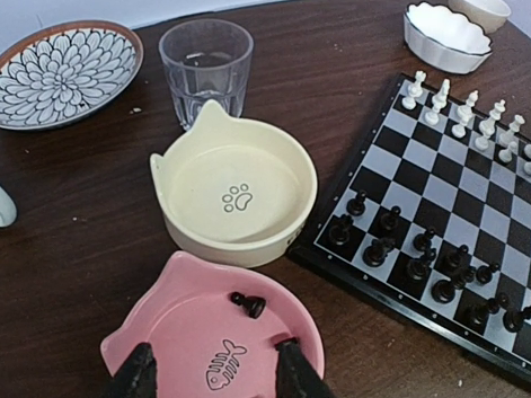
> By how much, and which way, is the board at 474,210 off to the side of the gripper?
Right by 23.6 cm
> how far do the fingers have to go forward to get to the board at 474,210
18.7 cm
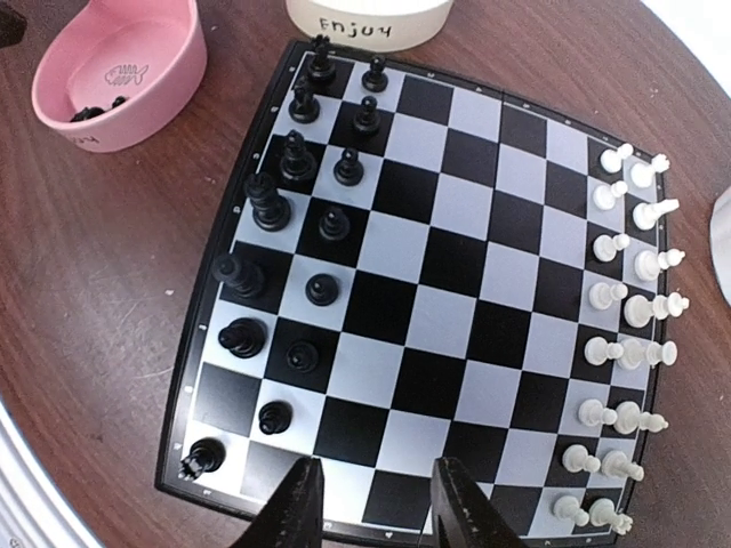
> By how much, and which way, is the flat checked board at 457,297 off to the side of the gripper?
Right by 4.1 cm
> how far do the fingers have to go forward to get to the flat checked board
10.9 cm
